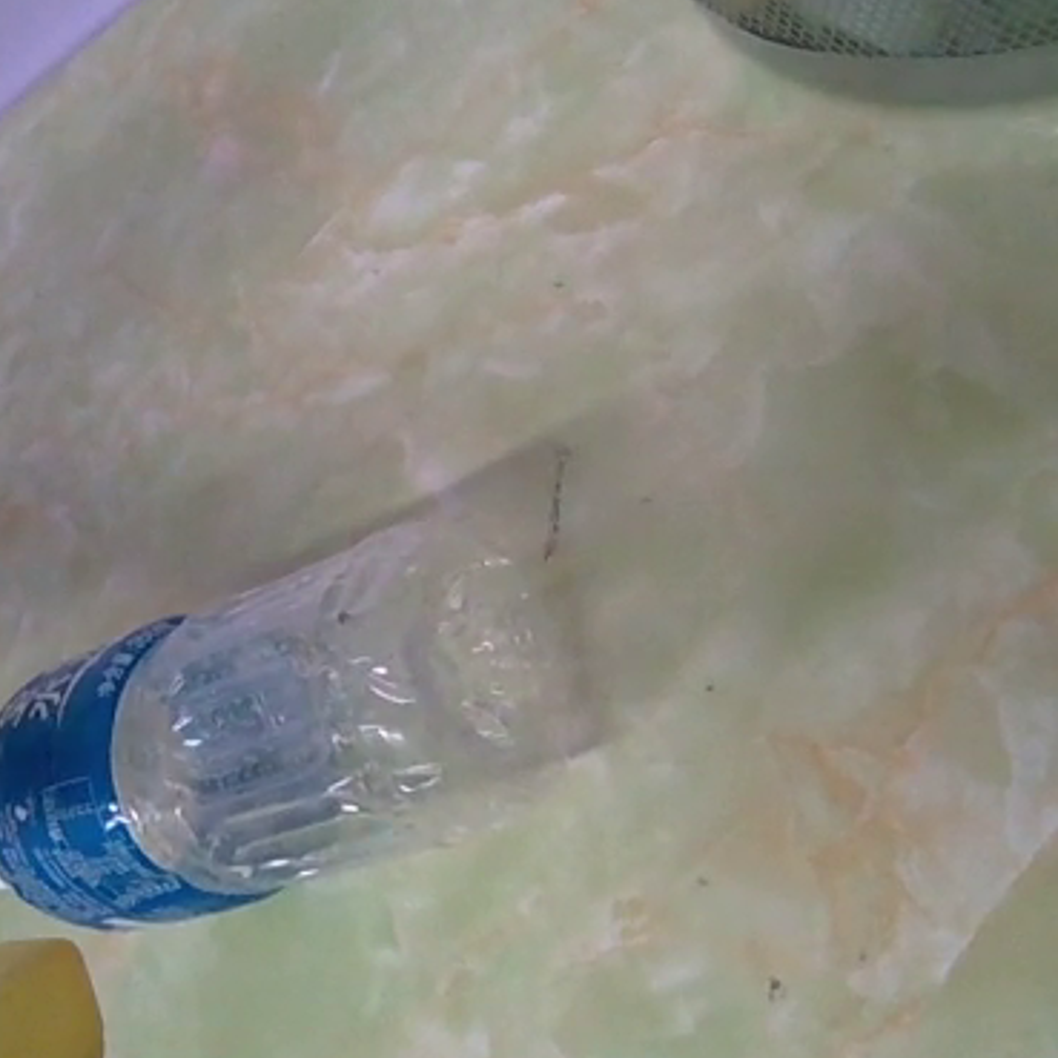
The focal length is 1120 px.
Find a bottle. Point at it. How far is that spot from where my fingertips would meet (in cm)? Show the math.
Where the fingertips would meet: pixel (651, 984), depth ≈ 9.3 cm
Bottle: pixel (377, 701), depth ≈ 21.9 cm
Ahead = object depth − fingertip depth = 21.9 − 9.3 = 12.6 cm
Right of the fingertips ≈ -5.1 cm
Down from the fingertips ≈ -0.6 cm
Total distance = √(ahead² + right² + down²) = √(12.6² + (-5.1)² + (-0.6)²) = 13.6 cm
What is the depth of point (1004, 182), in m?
0.228
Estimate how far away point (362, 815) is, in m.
0.222
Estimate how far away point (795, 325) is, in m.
0.243
